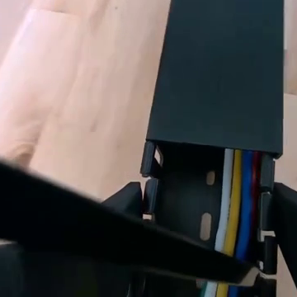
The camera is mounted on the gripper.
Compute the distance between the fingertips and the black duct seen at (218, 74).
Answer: 49 millimeters
